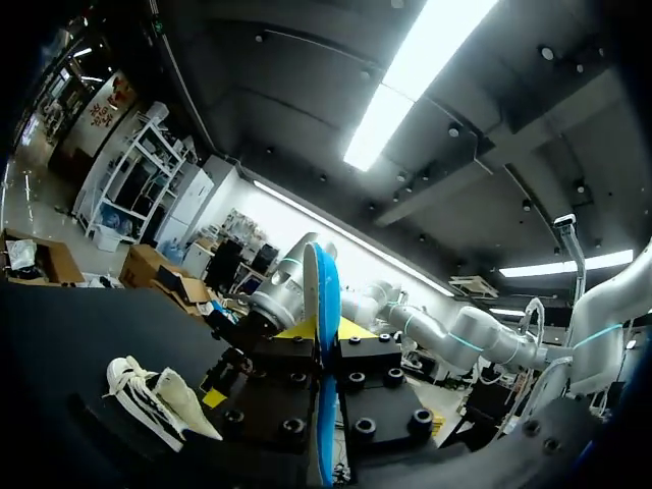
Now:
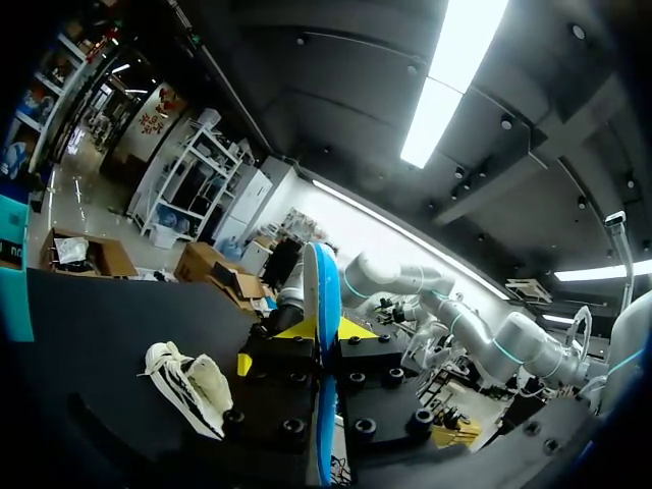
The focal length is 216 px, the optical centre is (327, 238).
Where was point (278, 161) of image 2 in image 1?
[221, 160]
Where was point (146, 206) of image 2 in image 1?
[90, 205]
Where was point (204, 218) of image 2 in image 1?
[146, 219]
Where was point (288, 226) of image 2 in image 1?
[229, 227]
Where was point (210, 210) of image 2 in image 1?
[152, 210]
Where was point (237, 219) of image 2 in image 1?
[179, 220]
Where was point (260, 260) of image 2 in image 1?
[202, 262]
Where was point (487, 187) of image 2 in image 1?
[430, 191]
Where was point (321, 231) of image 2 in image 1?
[261, 232]
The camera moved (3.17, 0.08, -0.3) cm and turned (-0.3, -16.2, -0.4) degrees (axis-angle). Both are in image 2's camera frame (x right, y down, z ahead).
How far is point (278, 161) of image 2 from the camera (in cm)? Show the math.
Match in image 1: (221, 160)
Lens distortion: too large to triangulate
Depth: about 494.1 cm
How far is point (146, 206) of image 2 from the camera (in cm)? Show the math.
Match in image 1: (90, 205)
Lens distortion: too large to triangulate
Depth: about 233.8 cm
